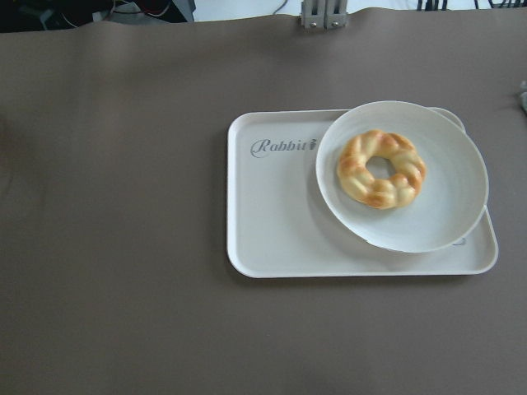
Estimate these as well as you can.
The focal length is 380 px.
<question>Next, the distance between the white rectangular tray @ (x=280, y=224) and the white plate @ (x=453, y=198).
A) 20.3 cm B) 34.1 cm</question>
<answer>A</answer>
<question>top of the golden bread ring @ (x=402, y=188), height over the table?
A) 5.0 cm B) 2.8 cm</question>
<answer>B</answer>
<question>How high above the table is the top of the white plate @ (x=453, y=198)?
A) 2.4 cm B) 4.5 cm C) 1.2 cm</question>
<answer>A</answer>
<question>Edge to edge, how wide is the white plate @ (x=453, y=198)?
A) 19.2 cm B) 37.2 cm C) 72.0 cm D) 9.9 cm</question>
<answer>A</answer>
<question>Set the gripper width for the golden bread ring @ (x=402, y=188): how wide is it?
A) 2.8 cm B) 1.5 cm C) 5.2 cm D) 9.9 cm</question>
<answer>D</answer>
